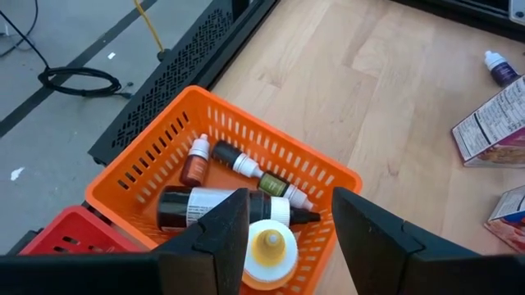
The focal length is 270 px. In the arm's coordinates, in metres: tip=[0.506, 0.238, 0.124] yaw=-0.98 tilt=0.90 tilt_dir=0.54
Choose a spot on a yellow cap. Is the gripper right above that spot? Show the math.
Yellow cap: pixel (271, 247)
Spot straight below the gripper: (270, 251)
Gap right in the image ≈ -0.007 m
Gap up in the image ≈ -0.017 m
Image right, in the arm's axes = (cos(yaw), sin(yaw)) = (cos(-0.98), sin(-0.98)) = (0.557, -0.830)
Image up, in the arm's axes = (-sin(yaw), cos(yaw)) = (0.830, 0.557)
Move = gap right * image right + gap up * image up = -0.007 * (0.557, -0.830) + (-0.017) * (0.830, 0.557) = (-0.018, -0.004) m
New position = tip + move = (0.506, 0.238) + (-0.018, -0.004) = (0.488, 0.234) m
Length of the move = sqrt((-0.018)^2 + (-0.004)^2) = 0.018 m
Lined up (within 0.02 m)? 0.018 < 0.02, so yes
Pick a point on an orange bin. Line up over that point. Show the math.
Orange bin: pixel (157, 165)
Spot straight below the gripper: (270, 251)
Gap right in the image ≈ -0.092 m
Gap up in the image ≈ 0.059 m
Image right, in the arm's axes = (cos(yaw), sin(yaw)) = (cos(-0.98), sin(-0.98)) = (0.557, -0.830)
Image up, in the arm's axes = (-sin(yaw), cos(yaw)) = (0.830, 0.557)
Move = gap right * image right + gap up * image up = -0.092 * (0.557, -0.830) + 0.059 * (0.830, 0.557) = (-0.002, 0.109) m
New position = tip + move = (0.506, 0.238) + (-0.002, 0.109) = (0.504, 0.347) m
Length of the move = sqrt((-0.002)^2 + 0.109^2) = 0.109 m
Lined up before the move (within 0.02 m)? 0.109 >= 0.02, so no
